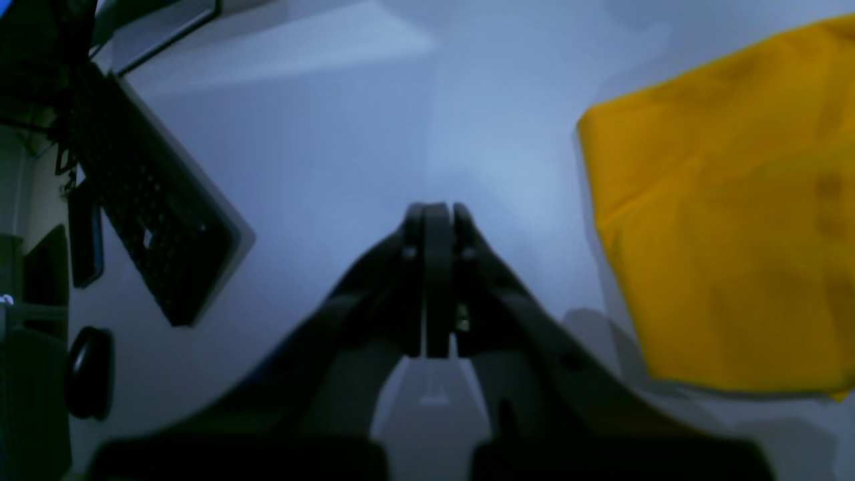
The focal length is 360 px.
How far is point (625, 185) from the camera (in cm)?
20.5
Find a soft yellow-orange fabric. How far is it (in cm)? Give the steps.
Position in the image: (719, 151)
Opposite edges: (716, 61), (716, 387)
Span in the image = 387 - 61 = 326 px
Physical span: about 16.6 cm
Distance = focal length * physical span / span in the image = 360 * 16.6 / 326 = 18.3 cm
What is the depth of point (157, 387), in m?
0.40
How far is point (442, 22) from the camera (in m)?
0.29
